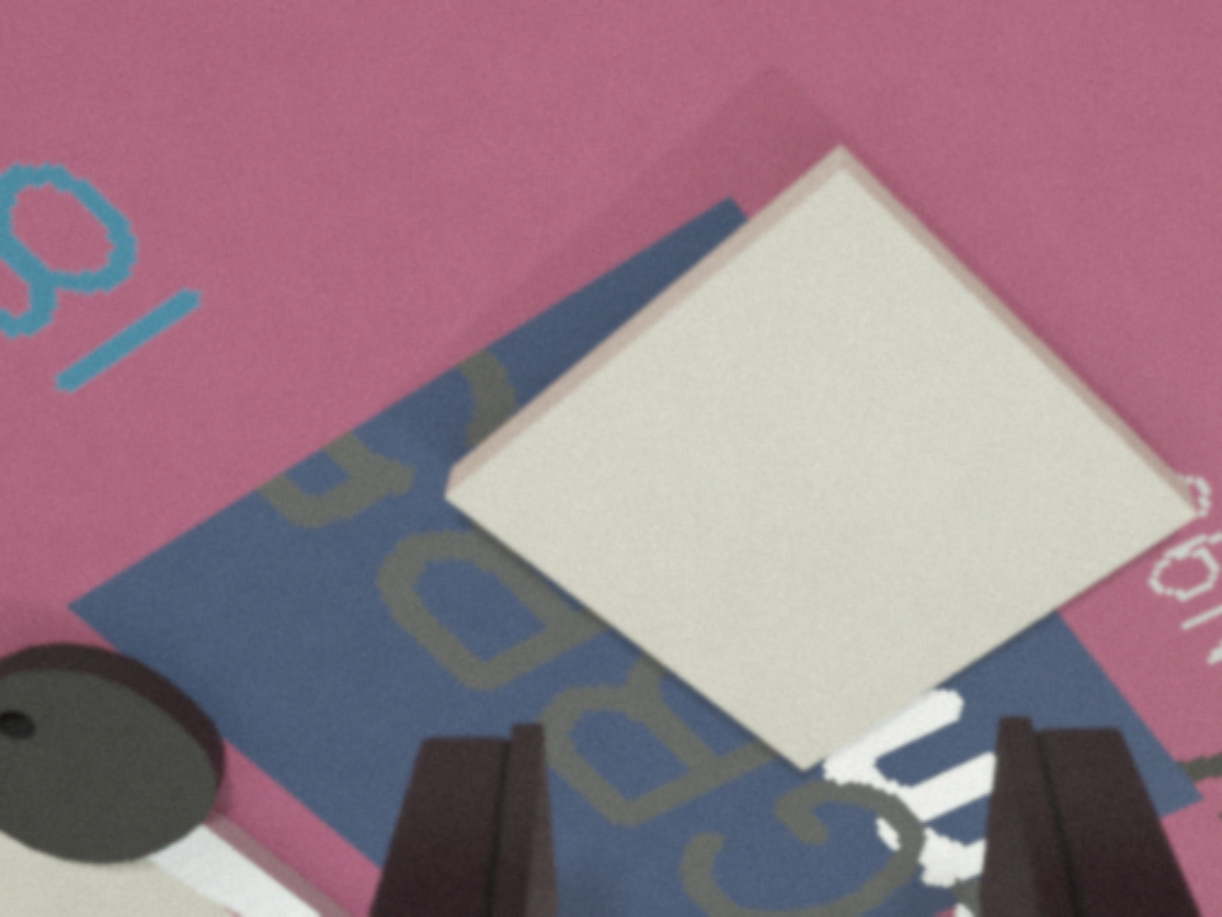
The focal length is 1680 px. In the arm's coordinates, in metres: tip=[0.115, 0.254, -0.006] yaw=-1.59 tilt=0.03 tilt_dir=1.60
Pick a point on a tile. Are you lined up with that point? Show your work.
Tile: pixel (820, 469)
Spot straight below the gripper: (764, 439)
Gap right in the picture ≈ 0.004 m
Gap up in the picture ≈ -0.004 m
Picture right, in the arm's axes = (cos(yaw), sin(yaw)) = (cos(-1.59), sin(-1.59)) = (-0.019, -1.000)
Picture up, in the arm's axes = (-sin(yaw), cos(yaw)) = (1.000, -0.019)
Move = gap right × picture right + gap up × picture up = 0.004 × (-0.019, -1.000) + (-0.004) × (1.000, -0.019) = (-0.004, -0.004) m
Target = tip + move = (0.115, 0.254) + (-0.004, -0.004) = (0.111, 0.250) m
Distance to move = √((-0.004)² + (-0.004)²) = 0.006 m
Lined up (within 0.02 m)? 0.006 < 0.02, so yes
